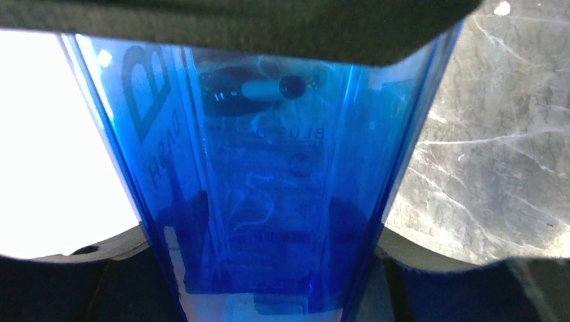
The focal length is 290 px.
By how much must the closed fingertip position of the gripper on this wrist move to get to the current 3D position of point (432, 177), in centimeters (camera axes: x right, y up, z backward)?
(12.9, 0.5, -9.0)

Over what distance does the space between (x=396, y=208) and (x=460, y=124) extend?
9.4 cm

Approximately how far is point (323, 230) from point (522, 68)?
195mm

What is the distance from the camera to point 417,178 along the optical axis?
0.251 m

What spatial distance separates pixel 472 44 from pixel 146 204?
0.787 feet

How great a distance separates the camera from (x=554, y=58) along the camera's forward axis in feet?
0.565

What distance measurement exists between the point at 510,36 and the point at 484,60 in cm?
1.9

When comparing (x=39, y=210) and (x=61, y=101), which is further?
(x=39, y=210)

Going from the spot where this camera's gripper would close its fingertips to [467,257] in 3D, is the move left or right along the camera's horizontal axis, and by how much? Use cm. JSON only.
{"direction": "right", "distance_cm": 14.5}

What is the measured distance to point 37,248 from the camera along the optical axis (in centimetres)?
57.7

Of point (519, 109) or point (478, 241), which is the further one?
point (478, 241)

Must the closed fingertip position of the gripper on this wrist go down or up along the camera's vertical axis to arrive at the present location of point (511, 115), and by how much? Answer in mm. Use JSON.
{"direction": "up", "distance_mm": 49}

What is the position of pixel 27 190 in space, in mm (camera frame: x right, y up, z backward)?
(-489, -52, -545)

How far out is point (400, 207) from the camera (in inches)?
10.50

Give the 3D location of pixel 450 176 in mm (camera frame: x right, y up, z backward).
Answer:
(131, -11, -227)

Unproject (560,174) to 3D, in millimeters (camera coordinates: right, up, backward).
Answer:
(165, -7, -172)

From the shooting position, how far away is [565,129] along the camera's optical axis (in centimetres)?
16.9

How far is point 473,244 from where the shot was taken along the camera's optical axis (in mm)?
214

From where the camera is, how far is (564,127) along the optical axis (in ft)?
0.556

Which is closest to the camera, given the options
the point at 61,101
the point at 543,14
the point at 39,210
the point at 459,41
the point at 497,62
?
the point at 543,14

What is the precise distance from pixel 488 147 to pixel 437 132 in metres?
0.039

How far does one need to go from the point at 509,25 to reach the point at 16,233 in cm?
80.0

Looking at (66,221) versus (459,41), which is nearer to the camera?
(459,41)

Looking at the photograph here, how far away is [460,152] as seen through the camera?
22.0 cm

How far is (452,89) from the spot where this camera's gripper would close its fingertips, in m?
0.172

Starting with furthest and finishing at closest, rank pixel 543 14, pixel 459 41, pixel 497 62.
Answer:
pixel 459 41
pixel 497 62
pixel 543 14

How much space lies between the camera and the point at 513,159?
0.191 meters
